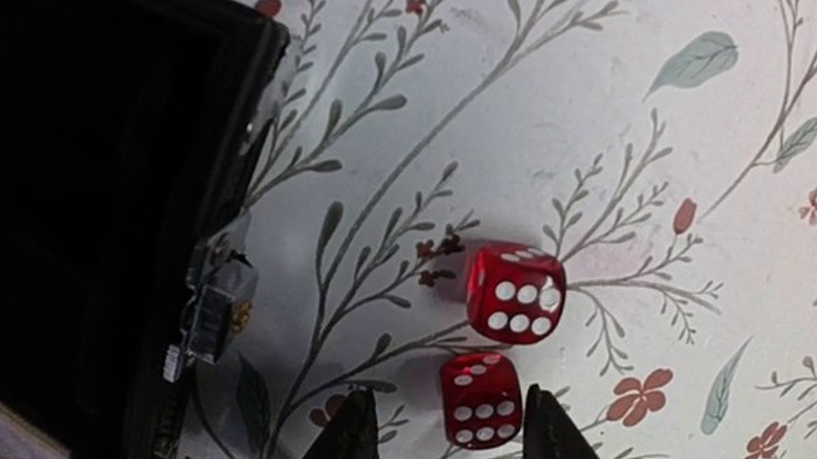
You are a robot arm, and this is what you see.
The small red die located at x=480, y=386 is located 1 centimetre from the end effector's fingertips.
